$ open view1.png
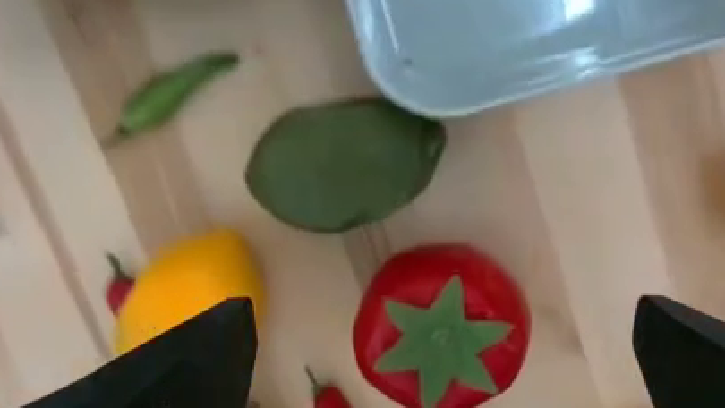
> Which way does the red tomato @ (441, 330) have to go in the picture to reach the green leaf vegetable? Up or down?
up
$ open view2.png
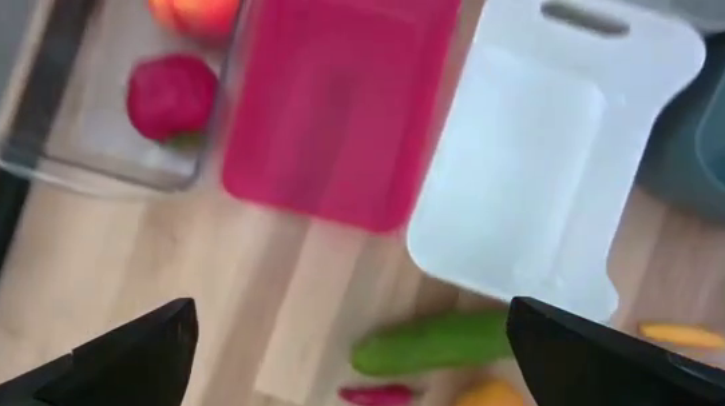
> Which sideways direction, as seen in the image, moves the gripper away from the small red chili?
left
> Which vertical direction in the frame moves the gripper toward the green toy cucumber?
down
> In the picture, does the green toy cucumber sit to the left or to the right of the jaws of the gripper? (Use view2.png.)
right
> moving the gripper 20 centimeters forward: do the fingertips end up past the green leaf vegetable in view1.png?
Yes
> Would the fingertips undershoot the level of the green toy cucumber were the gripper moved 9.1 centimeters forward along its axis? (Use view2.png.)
Yes
